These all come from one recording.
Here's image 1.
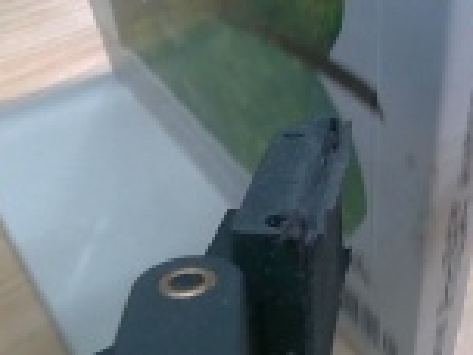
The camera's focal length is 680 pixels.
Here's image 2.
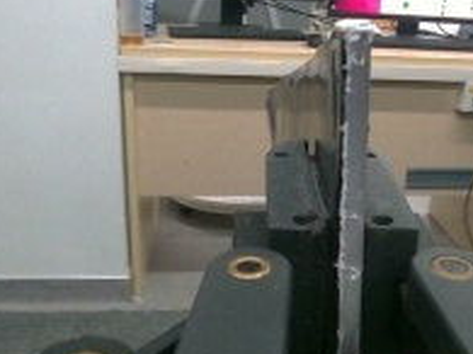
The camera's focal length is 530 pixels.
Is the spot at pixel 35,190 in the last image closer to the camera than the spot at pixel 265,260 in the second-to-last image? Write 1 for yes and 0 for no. 0
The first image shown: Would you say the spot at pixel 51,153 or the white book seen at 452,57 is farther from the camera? The spot at pixel 51,153.
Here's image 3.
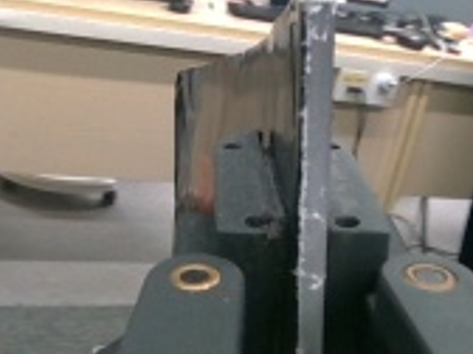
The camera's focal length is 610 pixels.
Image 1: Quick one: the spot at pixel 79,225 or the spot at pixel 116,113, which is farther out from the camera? The spot at pixel 116,113.
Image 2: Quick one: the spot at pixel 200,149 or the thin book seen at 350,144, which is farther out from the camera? The spot at pixel 200,149.
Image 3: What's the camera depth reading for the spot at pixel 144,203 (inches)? Roughly 84.8 inches.
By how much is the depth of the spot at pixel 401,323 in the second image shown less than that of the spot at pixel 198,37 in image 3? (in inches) 52.9 inches.
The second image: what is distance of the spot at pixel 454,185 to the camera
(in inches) Roughly 62.0 inches.
